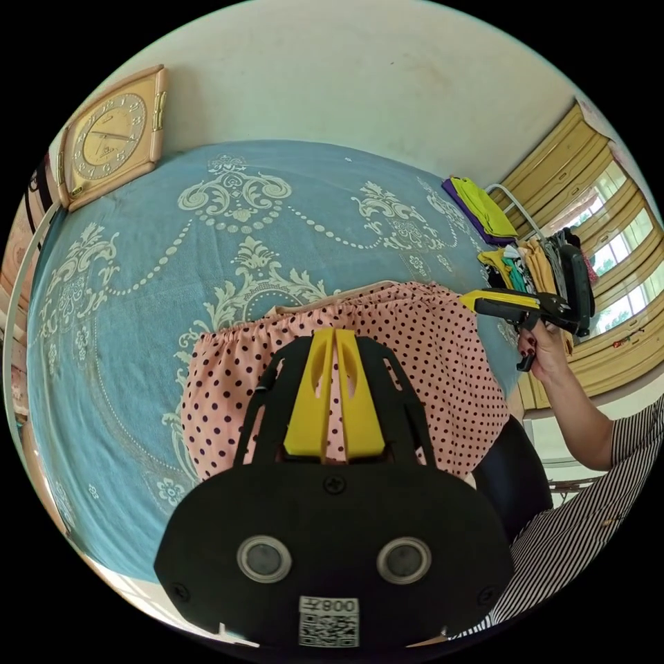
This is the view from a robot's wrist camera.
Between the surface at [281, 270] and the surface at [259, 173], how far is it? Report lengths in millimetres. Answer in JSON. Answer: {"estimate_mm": 252}
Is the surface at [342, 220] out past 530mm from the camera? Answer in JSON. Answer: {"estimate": false}
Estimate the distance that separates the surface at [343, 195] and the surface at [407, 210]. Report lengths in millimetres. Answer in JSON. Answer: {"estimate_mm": 174}
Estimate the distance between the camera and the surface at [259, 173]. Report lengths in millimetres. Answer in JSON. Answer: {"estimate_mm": 280}
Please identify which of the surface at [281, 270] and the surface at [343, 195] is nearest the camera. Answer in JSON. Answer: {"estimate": "surface at [281, 270]"}
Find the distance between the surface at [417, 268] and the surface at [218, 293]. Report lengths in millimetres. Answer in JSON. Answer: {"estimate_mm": 318}
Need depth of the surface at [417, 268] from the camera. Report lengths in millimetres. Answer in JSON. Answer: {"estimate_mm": 321}
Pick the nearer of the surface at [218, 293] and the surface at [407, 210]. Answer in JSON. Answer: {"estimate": "surface at [218, 293]"}
